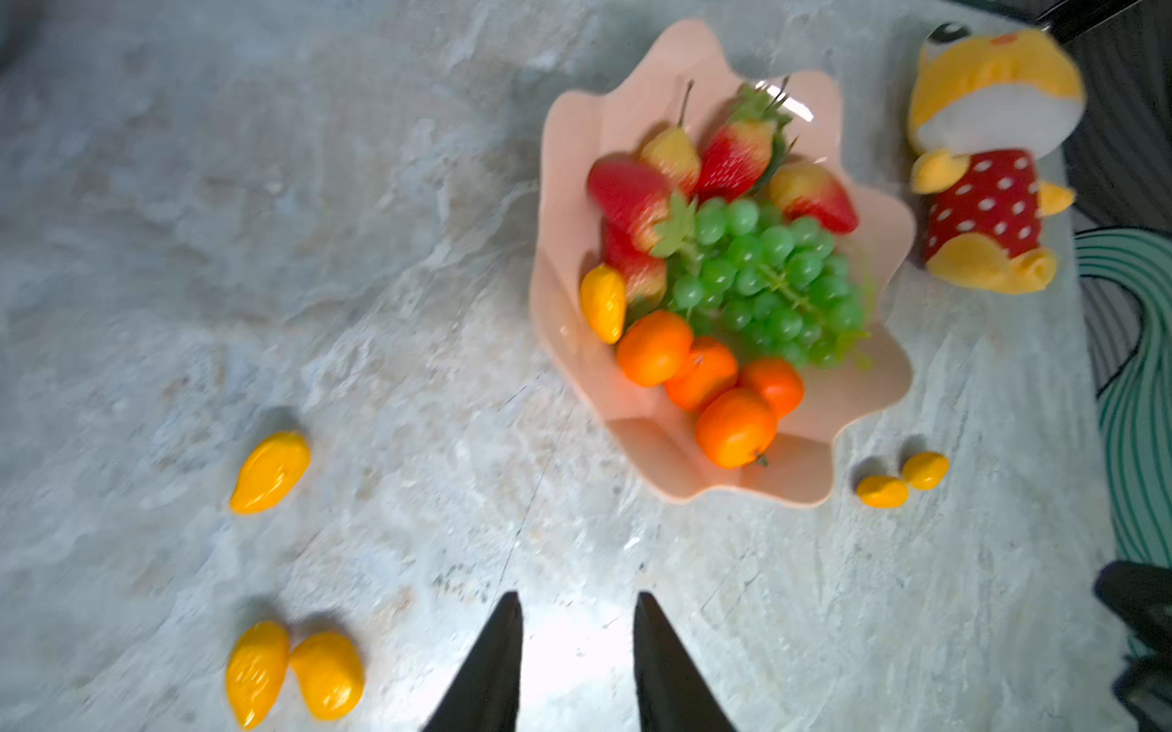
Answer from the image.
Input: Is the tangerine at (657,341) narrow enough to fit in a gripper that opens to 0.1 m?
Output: Yes
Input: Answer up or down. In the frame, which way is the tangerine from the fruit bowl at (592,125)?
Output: Down
